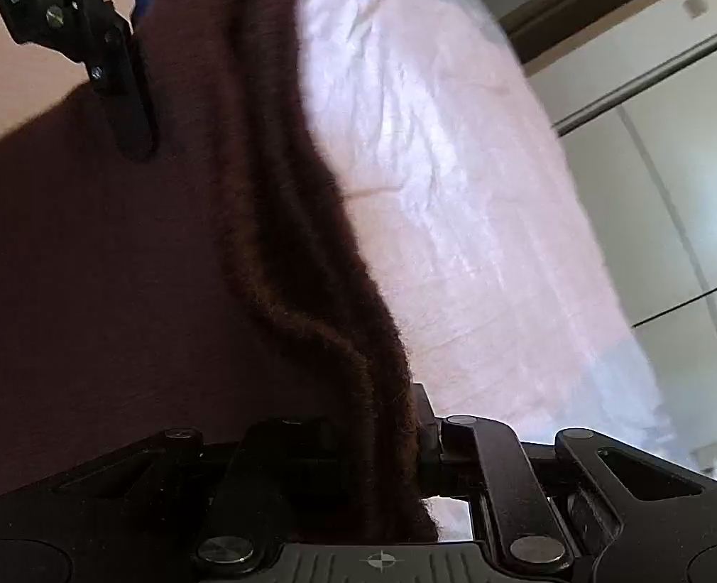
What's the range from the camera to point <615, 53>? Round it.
About 1.86m.
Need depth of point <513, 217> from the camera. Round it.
About 0.87m.
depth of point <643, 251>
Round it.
About 1.87m.
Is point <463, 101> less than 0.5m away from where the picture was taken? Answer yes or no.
No.
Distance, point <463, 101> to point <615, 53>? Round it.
About 1.45m.
